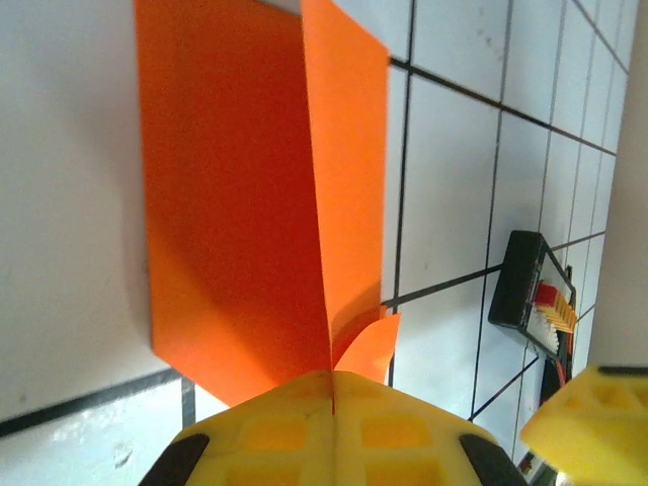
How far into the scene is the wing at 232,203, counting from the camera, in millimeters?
Close to 107 millimeters.
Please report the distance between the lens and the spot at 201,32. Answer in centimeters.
The depth is 9.5 centimeters.
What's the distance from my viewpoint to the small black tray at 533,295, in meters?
Approximately 0.268 meters.
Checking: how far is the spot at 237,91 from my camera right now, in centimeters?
10.1 centimeters, roughly.
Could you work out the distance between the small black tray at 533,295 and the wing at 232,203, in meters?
0.236 meters
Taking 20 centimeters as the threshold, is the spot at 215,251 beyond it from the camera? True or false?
False.
